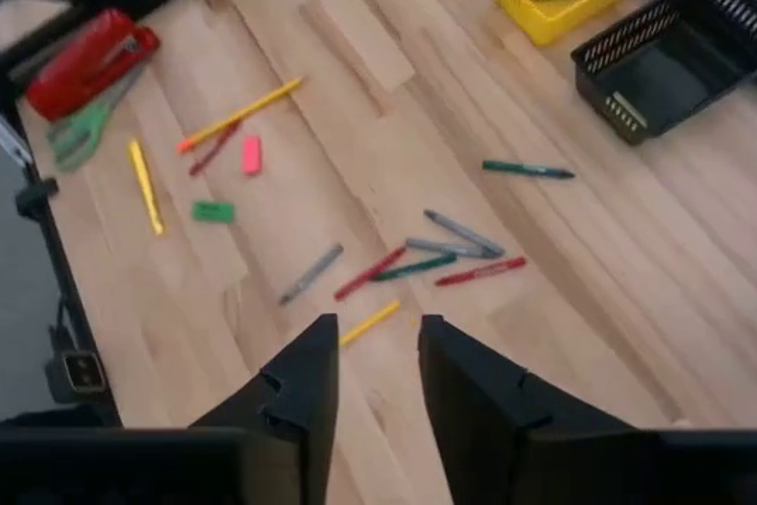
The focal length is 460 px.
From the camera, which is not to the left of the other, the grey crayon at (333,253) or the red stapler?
the grey crayon
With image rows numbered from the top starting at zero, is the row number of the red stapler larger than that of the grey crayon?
no
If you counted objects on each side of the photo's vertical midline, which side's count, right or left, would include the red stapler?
left
